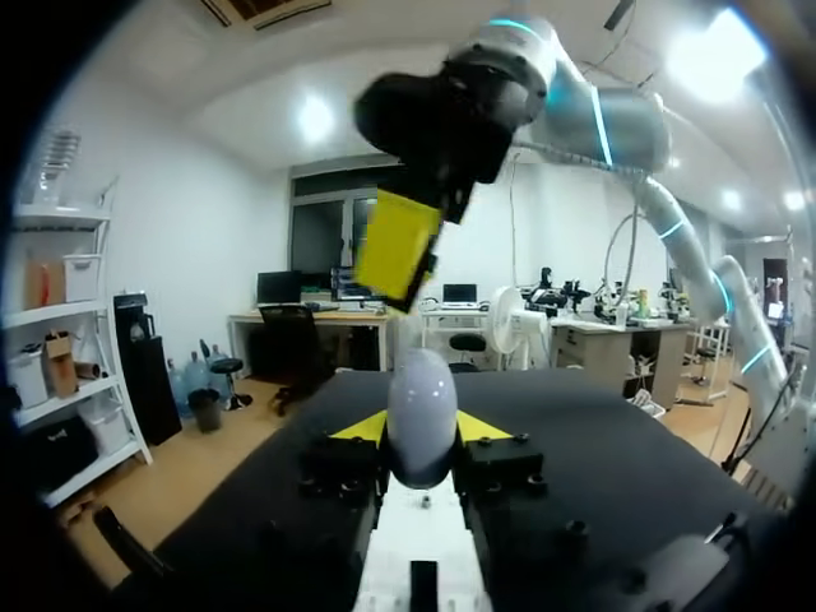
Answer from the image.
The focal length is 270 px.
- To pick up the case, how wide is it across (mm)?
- It's about 24 mm across.
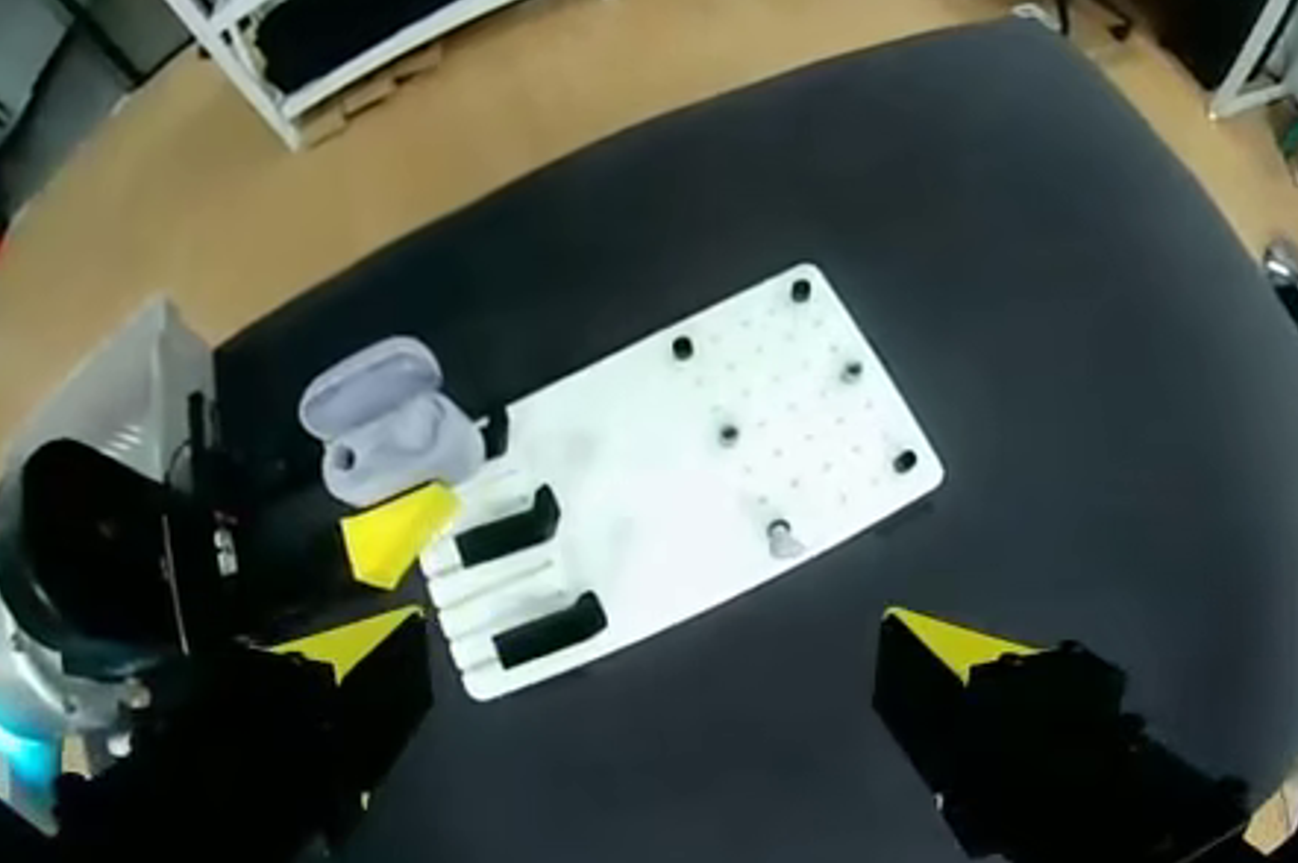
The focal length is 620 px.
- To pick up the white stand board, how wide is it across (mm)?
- It's about 159 mm across.
